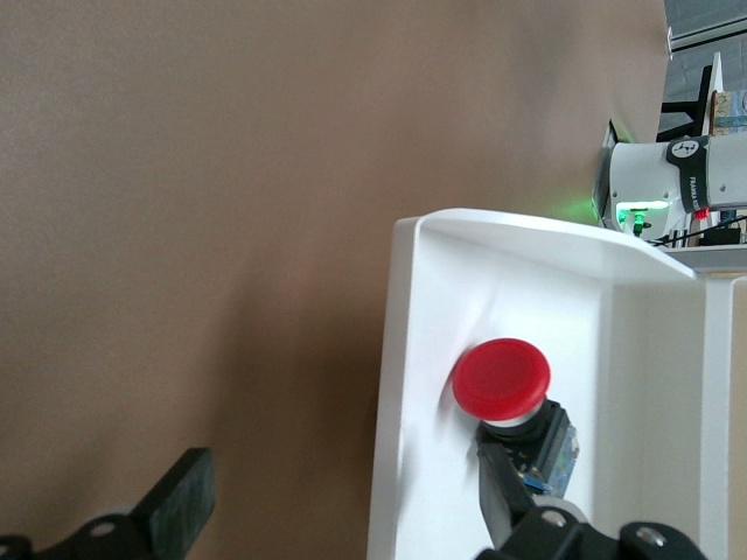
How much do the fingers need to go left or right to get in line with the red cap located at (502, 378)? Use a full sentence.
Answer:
Centering the tool tip on the red cap located at (502, 378) calls for a sideways translation of 6.5 cm right.
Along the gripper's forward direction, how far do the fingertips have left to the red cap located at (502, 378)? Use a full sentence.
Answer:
The fingertips would come level with the red cap located at (502, 378) after a forward move of 3.5 cm.
